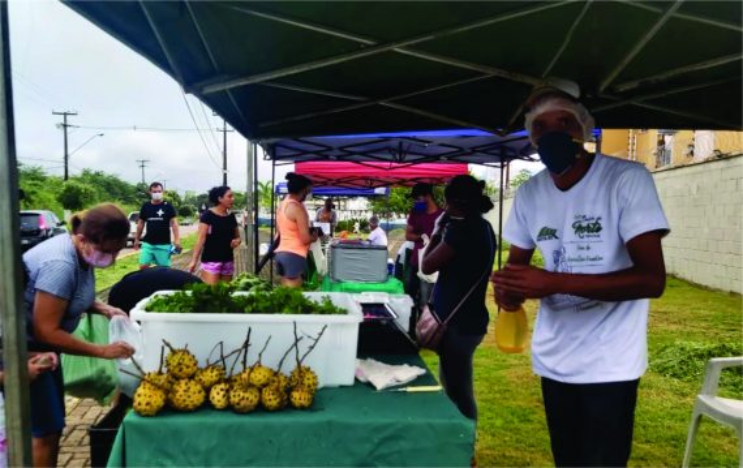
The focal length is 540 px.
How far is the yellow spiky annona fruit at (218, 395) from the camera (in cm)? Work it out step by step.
Edge pixels: (221, 381), (221, 409)
True size ≈ 9.5 cm
Size in the image = 409 - 381 = 28 px
Distance from the camera = focal length * true size / size in the image = 540 * 9.5 / 28 = 183.2 cm
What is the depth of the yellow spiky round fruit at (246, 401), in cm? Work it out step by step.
Edge pixels: (229, 399), (259, 399)
True size ≈ 10.4 cm
Size in the image = 259 - 229 = 30 px
Distance from the camera = focal length * true size / size in the image = 540 * 10.4 / 30 = 187.2 cm
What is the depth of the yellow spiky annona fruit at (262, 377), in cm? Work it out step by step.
Edge pixels: (248, 375), (273, 375)
True size ≈ 8.7 cm
Size in the image = 273 - 248 = 25 px
Distance from the camera = focal length * true size / size in the image = 540 * 8.7 / 25 = 187.9 cm
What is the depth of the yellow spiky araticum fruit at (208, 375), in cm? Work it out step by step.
Edge pixels: (199, 382), (223, 368)
True size ≈ 9.9 cm
Size in the image = sqrt((223 - 199)^2 + (382 - 368)^2) = 28 px
Distance from the camera = focal length * true size / size in the image = 540 * 9.9 / 28 = 190.9 cm
